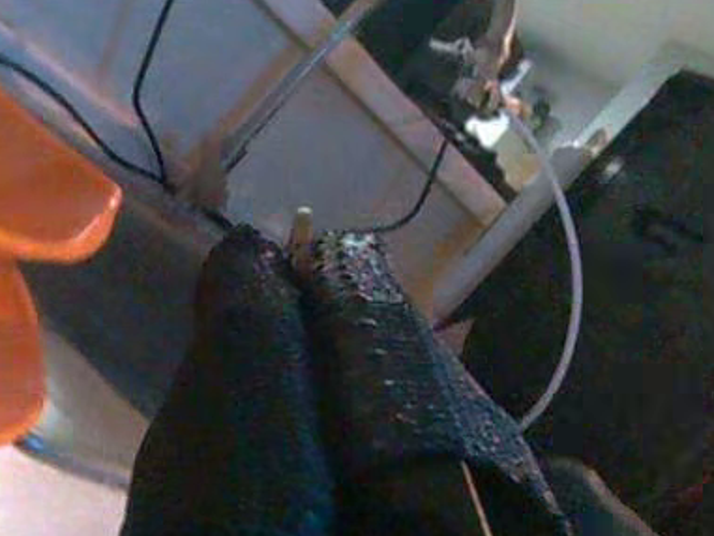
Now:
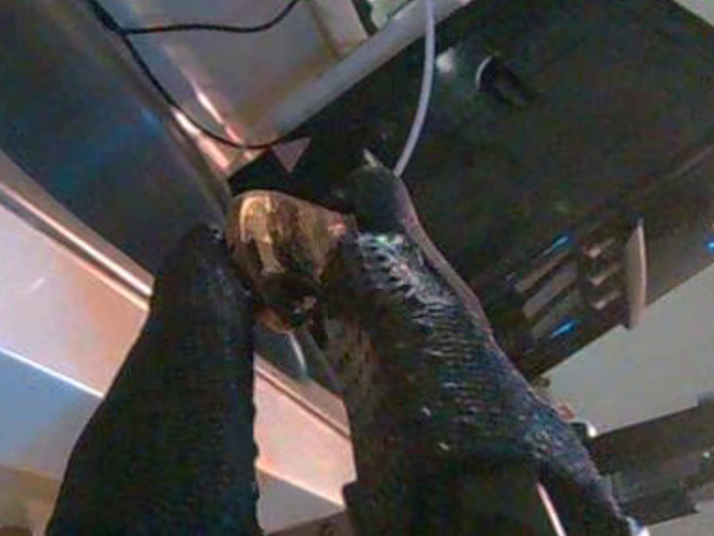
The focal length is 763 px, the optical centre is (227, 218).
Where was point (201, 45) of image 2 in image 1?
hidden
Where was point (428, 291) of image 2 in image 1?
on the gripper
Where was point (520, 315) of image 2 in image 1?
out of view
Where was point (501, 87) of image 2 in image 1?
[654, 232]
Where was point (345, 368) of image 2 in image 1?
on the gripper
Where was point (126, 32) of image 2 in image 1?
hidden
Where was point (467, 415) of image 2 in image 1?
on the gripper
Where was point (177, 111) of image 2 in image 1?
hidden
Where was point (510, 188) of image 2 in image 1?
[696, 337]
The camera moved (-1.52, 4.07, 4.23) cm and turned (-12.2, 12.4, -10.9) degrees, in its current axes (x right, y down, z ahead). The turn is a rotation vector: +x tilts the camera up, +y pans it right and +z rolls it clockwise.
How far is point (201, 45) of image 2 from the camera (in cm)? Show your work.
In image 1: hidden, so can't triangulate
Estimated depth ≈ 81.6 cm
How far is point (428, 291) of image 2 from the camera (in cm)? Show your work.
In image 1: it moves with the camera, so can't triangulate
Estimated depth ≈ 7.8 cm
